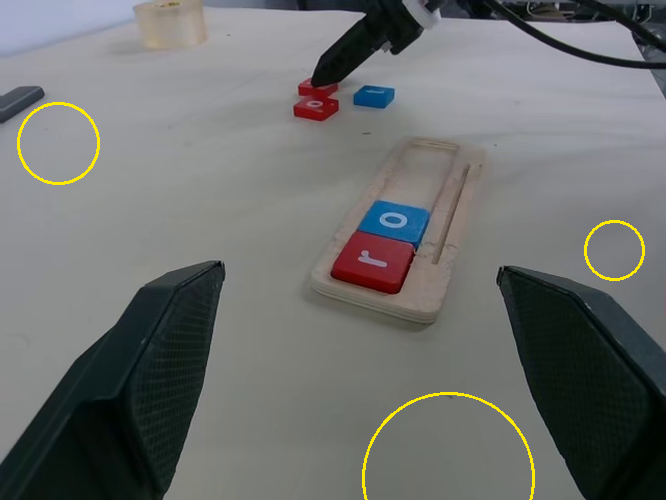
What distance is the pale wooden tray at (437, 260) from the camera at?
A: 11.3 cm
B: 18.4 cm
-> B
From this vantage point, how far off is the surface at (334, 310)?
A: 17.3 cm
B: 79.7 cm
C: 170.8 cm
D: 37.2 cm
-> A
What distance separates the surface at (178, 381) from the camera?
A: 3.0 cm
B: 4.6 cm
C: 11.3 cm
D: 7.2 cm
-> D
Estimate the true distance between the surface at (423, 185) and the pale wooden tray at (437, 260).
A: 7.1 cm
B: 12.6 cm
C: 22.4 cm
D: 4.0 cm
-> A
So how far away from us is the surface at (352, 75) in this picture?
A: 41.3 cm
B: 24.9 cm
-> A
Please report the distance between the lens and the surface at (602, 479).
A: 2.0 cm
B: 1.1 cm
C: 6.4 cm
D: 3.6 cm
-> C
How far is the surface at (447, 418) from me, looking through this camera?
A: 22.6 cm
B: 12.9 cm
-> B
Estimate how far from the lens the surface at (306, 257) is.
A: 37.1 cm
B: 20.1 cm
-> B
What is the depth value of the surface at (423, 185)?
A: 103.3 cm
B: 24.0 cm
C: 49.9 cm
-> B
